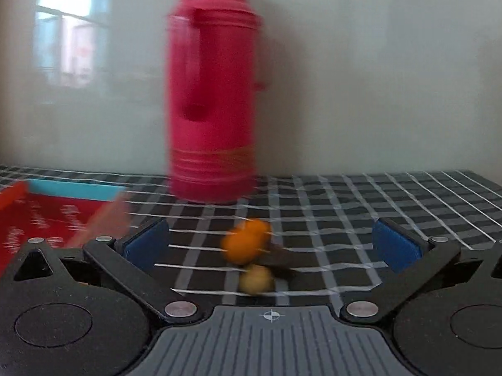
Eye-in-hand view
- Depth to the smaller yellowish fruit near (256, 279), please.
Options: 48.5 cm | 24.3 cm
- 24.3 cm
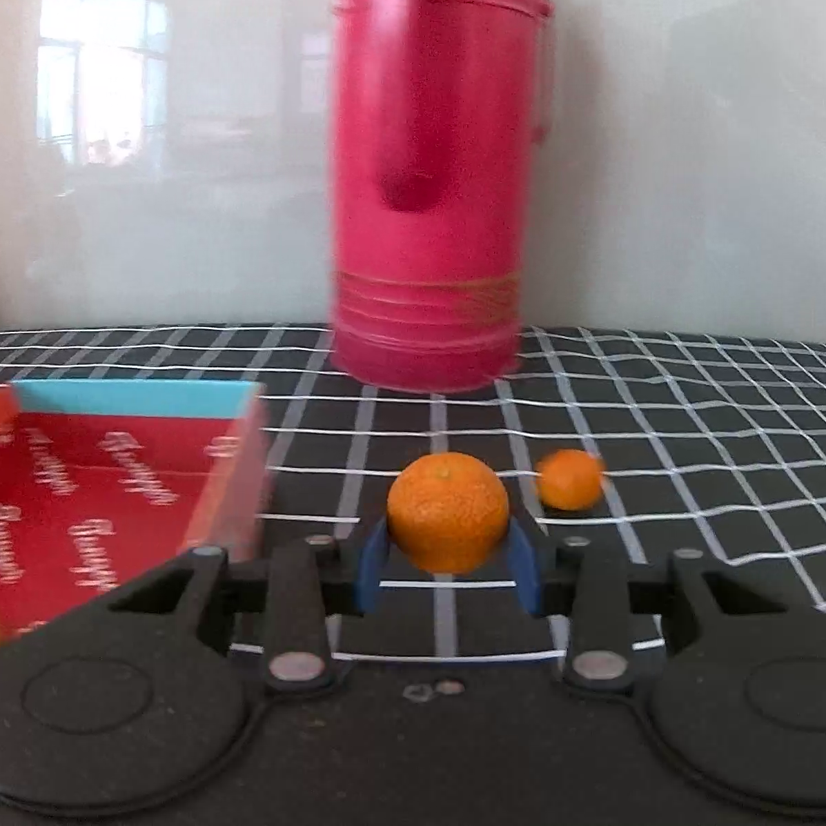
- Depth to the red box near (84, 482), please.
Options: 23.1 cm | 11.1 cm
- 23.1 cm
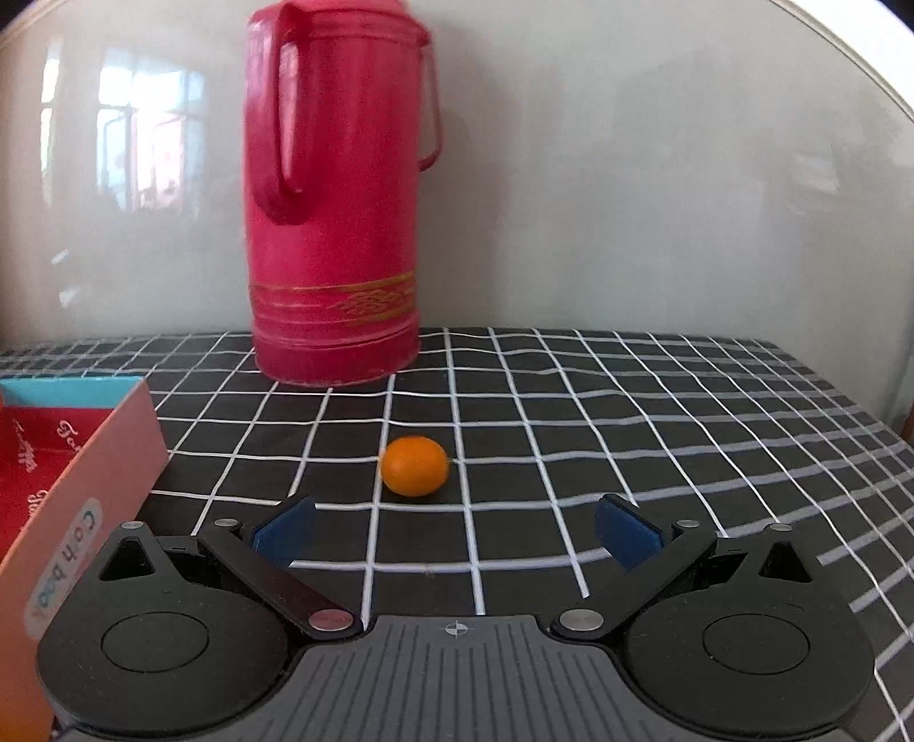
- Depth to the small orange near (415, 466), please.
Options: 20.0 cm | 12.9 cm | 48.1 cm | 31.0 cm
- 20.0 cm
